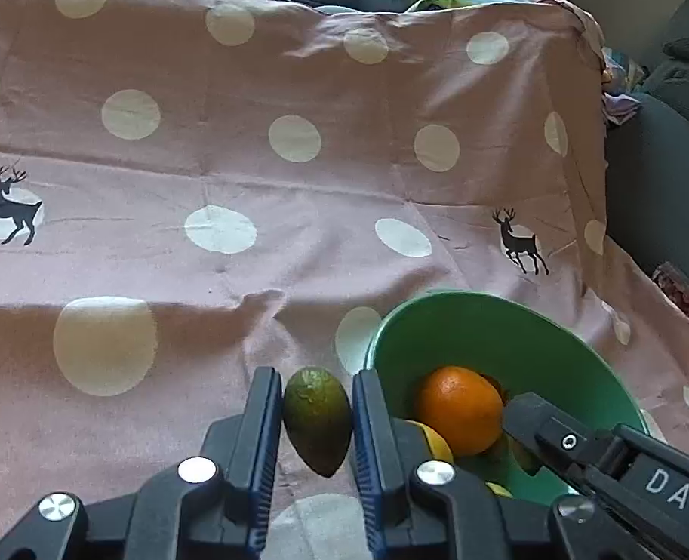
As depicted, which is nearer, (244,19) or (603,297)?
(244,19)

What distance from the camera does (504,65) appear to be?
0.598m

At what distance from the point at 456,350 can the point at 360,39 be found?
0.472m

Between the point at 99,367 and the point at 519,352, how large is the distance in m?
0.286

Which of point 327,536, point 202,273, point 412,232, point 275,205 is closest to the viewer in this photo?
point 327,536

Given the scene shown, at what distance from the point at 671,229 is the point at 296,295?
64.4 cm

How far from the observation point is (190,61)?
19.03 inches

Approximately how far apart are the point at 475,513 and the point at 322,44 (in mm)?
620

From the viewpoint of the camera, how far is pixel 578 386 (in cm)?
30.4

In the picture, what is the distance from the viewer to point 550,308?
1.684 feet

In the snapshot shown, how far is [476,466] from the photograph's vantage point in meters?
0.280

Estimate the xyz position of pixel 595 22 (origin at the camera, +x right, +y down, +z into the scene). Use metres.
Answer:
(0.411, -0.410, 0.584)

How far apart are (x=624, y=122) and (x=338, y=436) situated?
2.940 ft

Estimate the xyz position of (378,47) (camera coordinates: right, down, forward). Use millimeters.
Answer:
(51, -324, 592)

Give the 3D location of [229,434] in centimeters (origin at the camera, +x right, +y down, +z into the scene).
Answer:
(-2.4, 3.3, 9.2)

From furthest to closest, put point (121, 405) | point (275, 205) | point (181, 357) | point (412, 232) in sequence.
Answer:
1. point (412, 232)
2. point (275, 205)
3. point (181, 357)
4. point (121, 405)

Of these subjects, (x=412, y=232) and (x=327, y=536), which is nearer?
(x=327, y=536)

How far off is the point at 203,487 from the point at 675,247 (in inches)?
30.11

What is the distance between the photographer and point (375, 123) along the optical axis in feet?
1.922

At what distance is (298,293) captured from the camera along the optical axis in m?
0.320

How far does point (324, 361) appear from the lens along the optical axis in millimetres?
309

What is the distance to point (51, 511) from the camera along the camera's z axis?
61 millimetres

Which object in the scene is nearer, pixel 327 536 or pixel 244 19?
pixel 327 536
